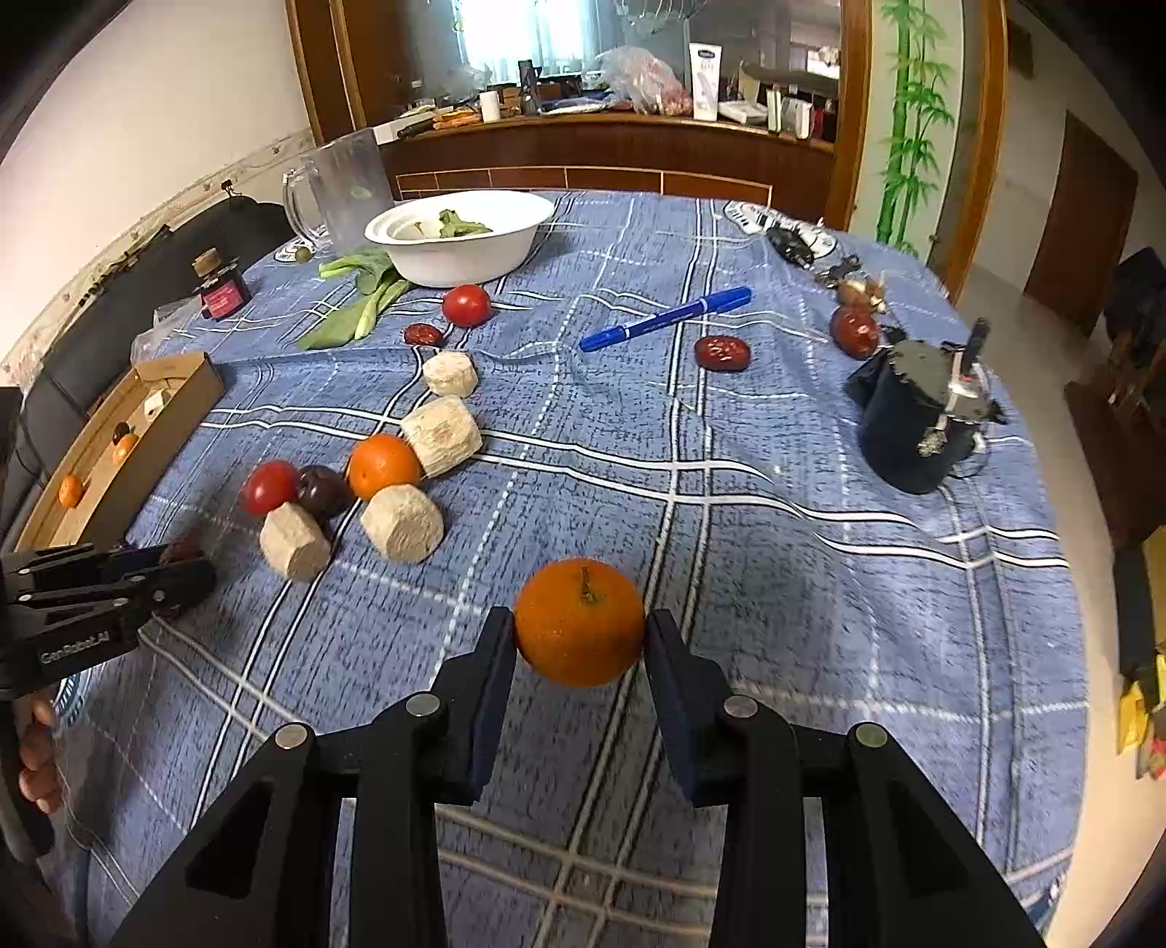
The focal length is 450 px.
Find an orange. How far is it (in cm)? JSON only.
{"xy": [576, 613], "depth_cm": 10.5}
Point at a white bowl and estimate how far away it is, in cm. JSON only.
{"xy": [427, 258], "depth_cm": 27.4}
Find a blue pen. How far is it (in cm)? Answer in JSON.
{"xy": [734, 297], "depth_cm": 27.3}
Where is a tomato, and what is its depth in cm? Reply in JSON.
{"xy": [467, 304], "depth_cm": 26.0}
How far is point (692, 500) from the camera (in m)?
0.179
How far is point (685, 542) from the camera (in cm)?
17.0
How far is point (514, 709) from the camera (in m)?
0.137
